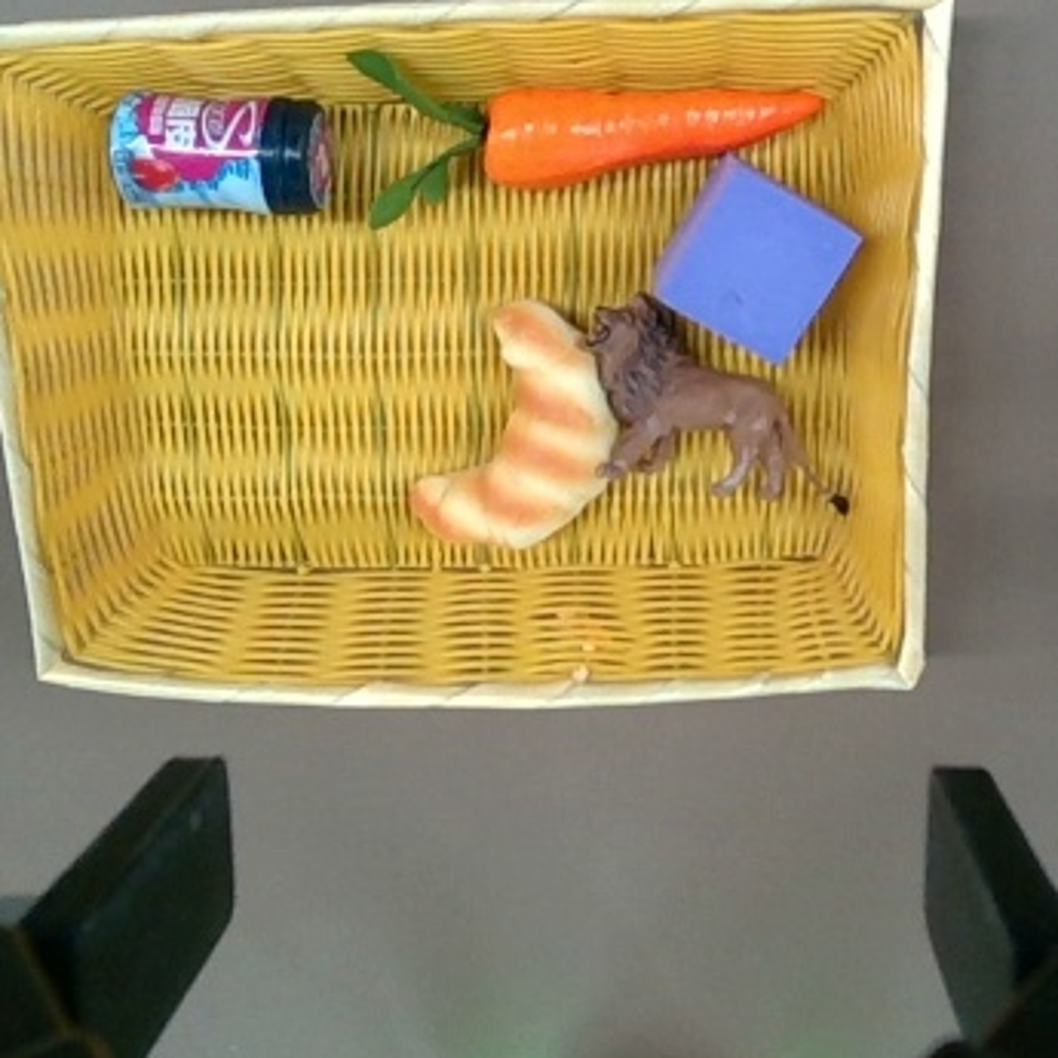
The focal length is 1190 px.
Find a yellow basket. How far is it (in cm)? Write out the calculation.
Location: (228, 387)
Edge pixels: (445, 3), (469, 702)
Size in pixels = sqrt((469 - 445)**2 + (702 - 3)**2) = 699 px
Physical size ~ 29.1 cm
Distance = focal length * physical size / size in pixels = 1190 * 29.1 / 699 = 49.5 cm
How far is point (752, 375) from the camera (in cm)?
52.9
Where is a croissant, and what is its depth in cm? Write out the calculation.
Location: (544, 476)
Edge pixels: (483, 540), (580, 335)
Size in pixels = sqrt((580 - 483)**2 + (540 - 335)**2) = 227 px
Physical size ~ 10.2 cm
Distance = focal length * physical size / size in pixels = 1190 * 10.2 / 227 = 53.5 cm
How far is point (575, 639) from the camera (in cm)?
53.2
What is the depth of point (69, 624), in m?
0.524
